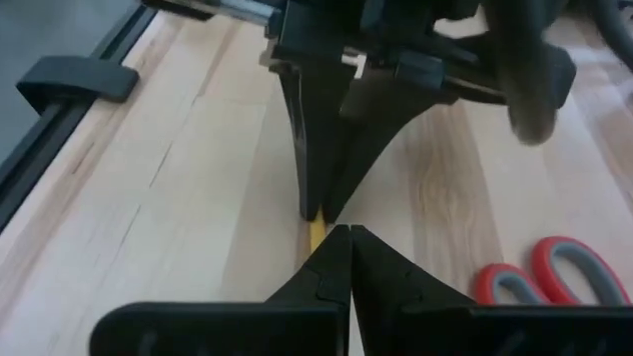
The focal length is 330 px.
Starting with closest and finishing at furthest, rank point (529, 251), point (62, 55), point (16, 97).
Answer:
1. point (529, 251)
2. point (16, 97)
3. point (62, 55)

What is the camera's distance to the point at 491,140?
20.9 centimetres

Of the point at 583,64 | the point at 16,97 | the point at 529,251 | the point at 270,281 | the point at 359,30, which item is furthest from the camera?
the point at 583,64

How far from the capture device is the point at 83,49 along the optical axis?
0.213 m

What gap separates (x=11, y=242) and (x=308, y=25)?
15.5cm

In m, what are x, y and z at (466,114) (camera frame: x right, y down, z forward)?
(0.102, -0.043, 0.220)

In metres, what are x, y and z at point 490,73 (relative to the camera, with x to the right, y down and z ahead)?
(0.069, -0.042, 0.128)

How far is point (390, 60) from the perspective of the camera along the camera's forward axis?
0.120m

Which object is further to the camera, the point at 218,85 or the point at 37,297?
the point at 218,85

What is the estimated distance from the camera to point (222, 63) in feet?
0.727

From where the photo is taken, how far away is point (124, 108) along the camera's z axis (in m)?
0.189

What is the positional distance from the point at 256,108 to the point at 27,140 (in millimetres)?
121

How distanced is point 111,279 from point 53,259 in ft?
0.090

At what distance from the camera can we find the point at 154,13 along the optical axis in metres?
0.245

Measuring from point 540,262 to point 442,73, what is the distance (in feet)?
0.348

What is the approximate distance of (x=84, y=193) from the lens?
15.6cm

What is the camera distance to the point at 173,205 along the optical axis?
0.158 metres

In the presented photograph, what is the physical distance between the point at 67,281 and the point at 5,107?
118mm

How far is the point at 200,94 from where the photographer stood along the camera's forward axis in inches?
7.97

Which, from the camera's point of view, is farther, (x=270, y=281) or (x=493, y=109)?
(x=493, y=109)

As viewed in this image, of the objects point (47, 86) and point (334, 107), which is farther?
point (47, 86)

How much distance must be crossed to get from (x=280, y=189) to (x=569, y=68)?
0.459 feet

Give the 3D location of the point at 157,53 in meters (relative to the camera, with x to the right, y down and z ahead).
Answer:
(-0.108, -0.085, 0.220)
